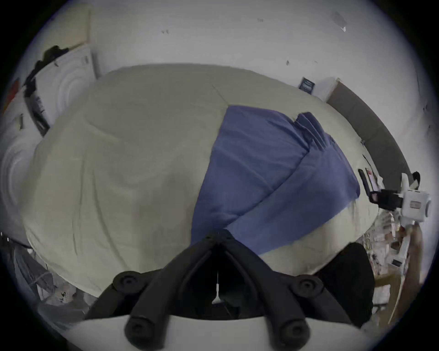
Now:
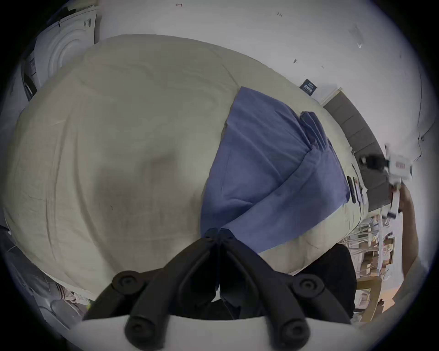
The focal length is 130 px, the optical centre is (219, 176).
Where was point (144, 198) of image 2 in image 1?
[147, 216]
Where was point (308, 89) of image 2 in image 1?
[306, 87]
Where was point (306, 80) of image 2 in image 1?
[303, 79]
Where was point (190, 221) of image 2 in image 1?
[184, 233]
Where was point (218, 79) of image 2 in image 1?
[207, 102]
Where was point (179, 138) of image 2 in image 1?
[173, 165]
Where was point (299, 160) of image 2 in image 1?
[294, 165]
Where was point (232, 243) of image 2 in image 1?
on the gripper
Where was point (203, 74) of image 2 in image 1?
[193, 100]
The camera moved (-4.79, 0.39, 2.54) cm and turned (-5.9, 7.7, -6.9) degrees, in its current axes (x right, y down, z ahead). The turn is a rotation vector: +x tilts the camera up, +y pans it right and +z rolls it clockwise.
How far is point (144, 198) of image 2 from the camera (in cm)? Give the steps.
Same point in image 1: (147, 216)
Lens distortion: too large to triangulate
Depth ~ 13.1 cm
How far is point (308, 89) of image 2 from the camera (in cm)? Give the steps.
Same point in image 1: (306, 87)
Lens distortion: too large to triangulate
Depth ~ 89.3 cm
